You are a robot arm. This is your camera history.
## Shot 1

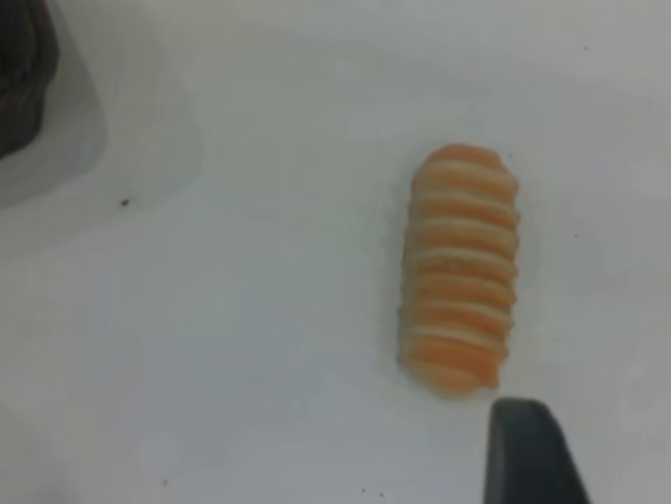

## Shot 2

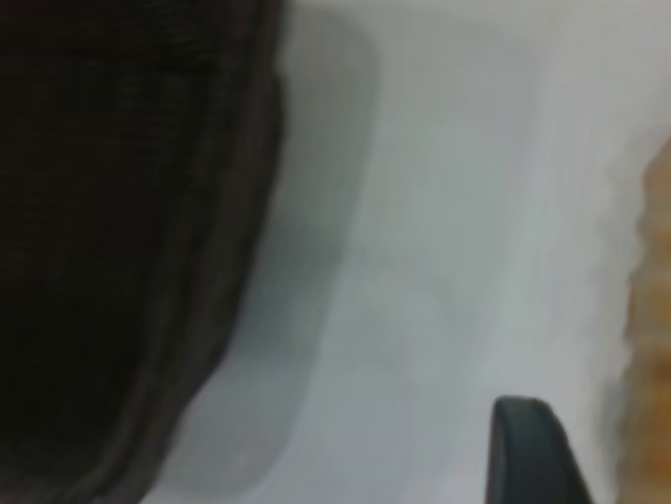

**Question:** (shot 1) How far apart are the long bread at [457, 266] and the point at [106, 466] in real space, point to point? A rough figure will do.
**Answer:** 222 millimeters

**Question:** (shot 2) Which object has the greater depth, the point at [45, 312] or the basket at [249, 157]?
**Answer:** the point at [45, 312]

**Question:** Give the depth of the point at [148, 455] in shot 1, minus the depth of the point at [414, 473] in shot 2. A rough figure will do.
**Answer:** 149 millimeters

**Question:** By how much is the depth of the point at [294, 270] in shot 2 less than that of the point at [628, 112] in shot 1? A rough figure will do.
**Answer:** 202 millimeters

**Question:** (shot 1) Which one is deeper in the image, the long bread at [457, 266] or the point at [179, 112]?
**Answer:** the point at [179, 112]

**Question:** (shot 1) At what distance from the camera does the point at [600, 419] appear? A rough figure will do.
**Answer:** 474 millimeters

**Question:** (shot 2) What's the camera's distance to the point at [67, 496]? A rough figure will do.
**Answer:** 252 millimeters

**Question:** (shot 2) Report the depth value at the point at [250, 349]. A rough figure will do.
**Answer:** 351 millimeters

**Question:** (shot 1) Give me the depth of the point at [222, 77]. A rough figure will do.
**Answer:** 571 millimeters

